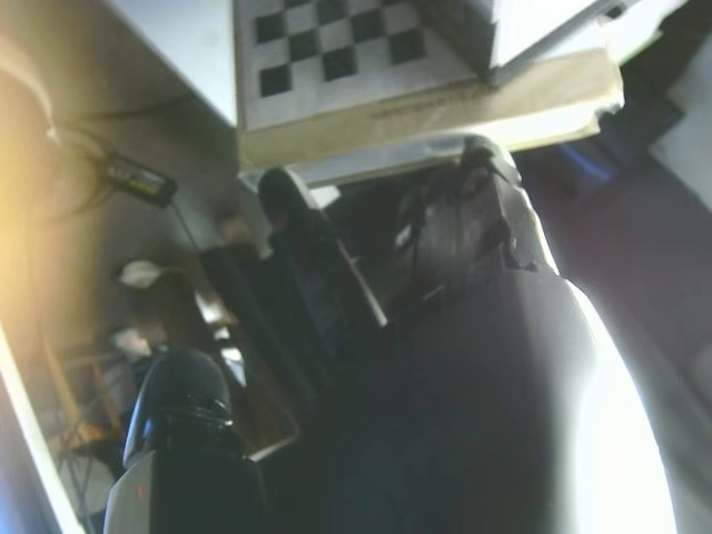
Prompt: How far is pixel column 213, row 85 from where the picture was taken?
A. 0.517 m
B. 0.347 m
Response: B. 0.347 m

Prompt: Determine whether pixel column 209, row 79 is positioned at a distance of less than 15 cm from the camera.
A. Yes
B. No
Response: B. No

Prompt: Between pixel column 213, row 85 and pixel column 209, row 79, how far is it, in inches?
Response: 0.3 in.

